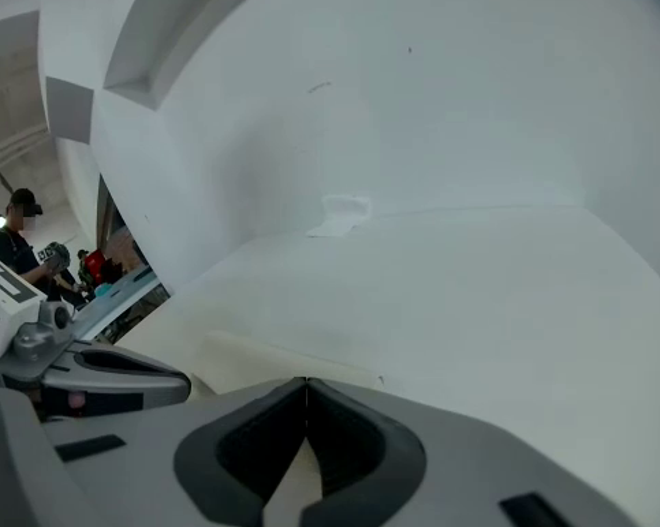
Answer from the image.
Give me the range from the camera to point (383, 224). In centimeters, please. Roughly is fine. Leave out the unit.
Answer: 38
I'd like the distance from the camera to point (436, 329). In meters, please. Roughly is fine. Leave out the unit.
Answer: 0.16
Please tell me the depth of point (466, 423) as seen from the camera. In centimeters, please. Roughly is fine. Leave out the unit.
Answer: 5
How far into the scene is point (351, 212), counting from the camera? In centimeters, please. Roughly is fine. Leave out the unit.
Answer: 44
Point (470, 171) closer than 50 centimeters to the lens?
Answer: Yes.
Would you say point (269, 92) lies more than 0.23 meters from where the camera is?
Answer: Yes.
